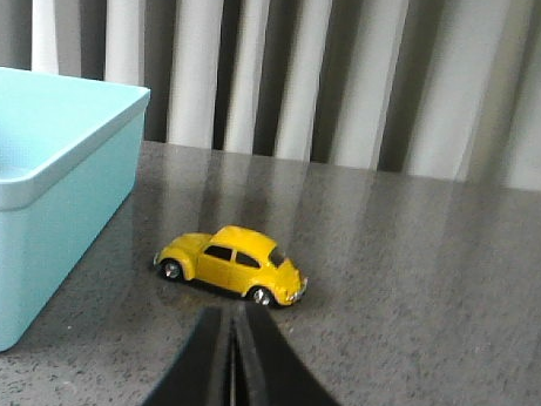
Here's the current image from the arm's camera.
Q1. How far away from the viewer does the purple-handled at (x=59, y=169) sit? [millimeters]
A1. Purple-handled not found.

Q2. Need depth of pixel (x=360, y=244) from the camera. [millimeters]
A2. 539

